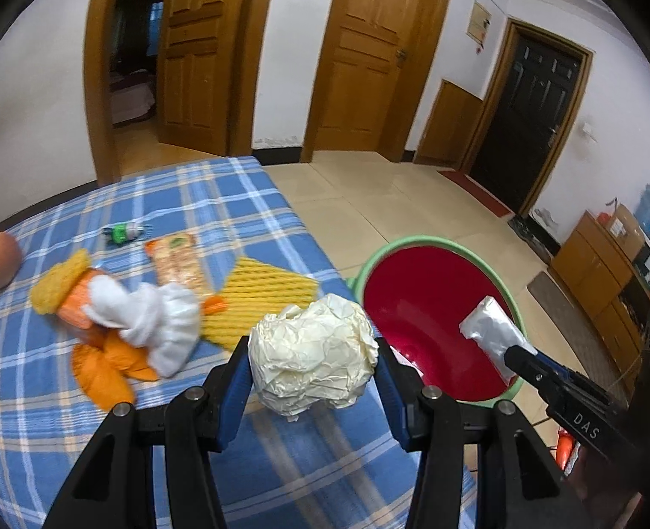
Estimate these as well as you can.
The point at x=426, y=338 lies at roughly 0.466 m from the camera.
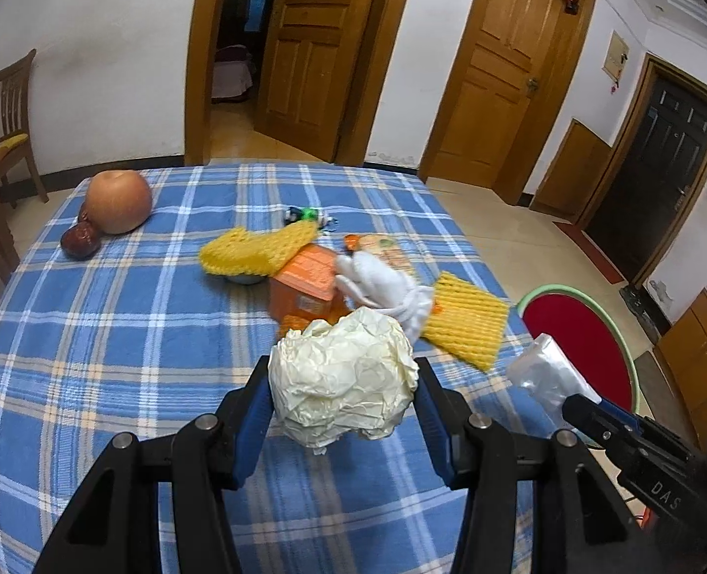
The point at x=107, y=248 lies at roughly 0.230 m from the camera.
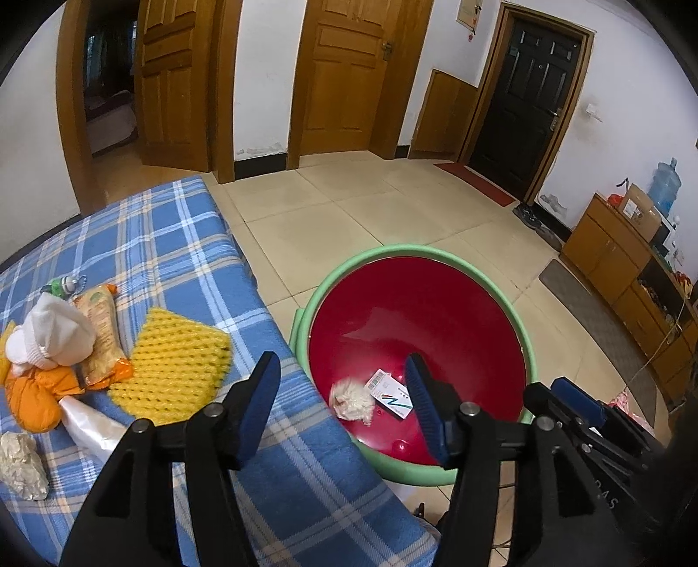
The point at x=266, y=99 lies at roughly 1.183 m from the camera.
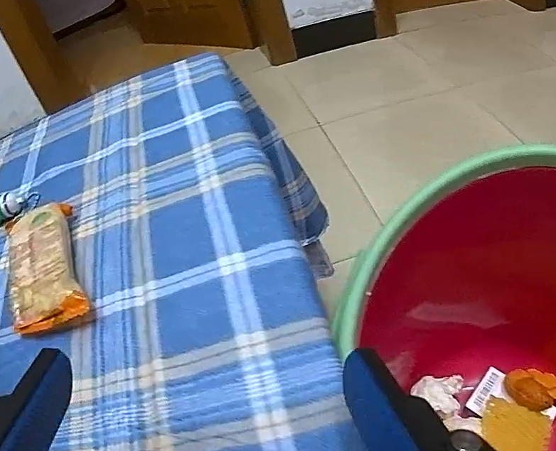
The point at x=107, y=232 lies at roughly 0.254 m from the camera.
